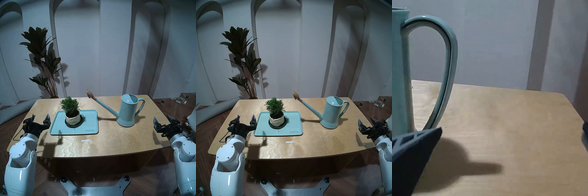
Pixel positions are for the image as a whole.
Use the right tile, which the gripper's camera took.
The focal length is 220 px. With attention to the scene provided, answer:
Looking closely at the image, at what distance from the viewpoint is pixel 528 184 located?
0.288 meters

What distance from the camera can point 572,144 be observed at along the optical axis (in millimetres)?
377

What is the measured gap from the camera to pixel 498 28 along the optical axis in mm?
1440

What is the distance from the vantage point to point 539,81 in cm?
178.5

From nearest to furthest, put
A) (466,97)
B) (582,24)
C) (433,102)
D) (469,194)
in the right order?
(469,194) < (433,102) < (466,97) < (582,24)

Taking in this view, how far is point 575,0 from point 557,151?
1.541 m

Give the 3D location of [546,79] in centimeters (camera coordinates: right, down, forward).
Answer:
(46.9, -15.0, 177.4)

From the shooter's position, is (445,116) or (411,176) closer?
(411,176)

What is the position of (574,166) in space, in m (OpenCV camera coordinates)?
(0.127, 0.106, 0.323)

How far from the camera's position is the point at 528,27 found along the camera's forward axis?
4.687 feet

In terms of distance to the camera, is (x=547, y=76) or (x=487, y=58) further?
(x=547, y=76)

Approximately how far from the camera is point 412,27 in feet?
0.717

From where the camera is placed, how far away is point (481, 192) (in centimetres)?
27.2

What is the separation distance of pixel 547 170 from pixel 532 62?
58.48 inches

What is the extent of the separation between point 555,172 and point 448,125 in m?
0.206

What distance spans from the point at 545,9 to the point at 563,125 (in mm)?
1376

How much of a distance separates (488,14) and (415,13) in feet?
1.994

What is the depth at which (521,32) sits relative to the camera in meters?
1.447

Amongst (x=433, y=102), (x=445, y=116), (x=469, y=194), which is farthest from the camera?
(x=433, y=102)

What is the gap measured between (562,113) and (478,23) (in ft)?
3.664

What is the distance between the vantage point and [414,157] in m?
0.091

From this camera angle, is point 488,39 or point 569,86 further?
point 569,86

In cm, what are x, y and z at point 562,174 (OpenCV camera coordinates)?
(10.2, 11.2, 30.7)
